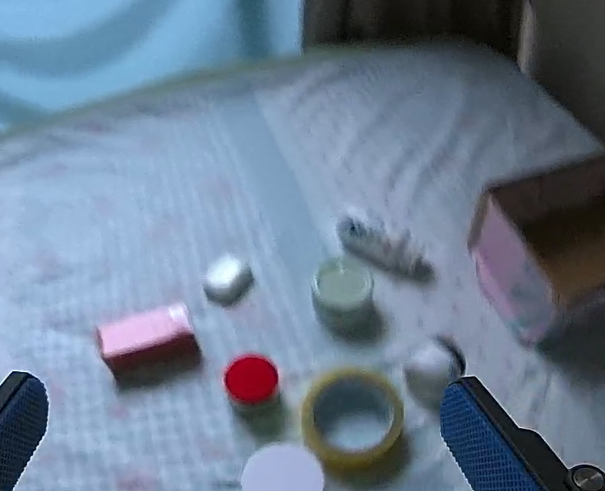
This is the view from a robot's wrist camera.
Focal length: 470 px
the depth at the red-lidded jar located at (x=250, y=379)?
0.432 meters
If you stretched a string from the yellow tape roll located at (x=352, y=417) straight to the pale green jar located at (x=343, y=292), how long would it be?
0.133 meters
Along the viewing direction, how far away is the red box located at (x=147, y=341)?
0.456 meters
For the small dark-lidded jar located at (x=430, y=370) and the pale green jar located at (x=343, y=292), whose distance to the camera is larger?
the pale green jar
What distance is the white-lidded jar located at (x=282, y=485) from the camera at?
0.349 meters
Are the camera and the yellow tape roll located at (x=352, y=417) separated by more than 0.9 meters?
no
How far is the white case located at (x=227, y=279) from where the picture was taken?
0.535 meters
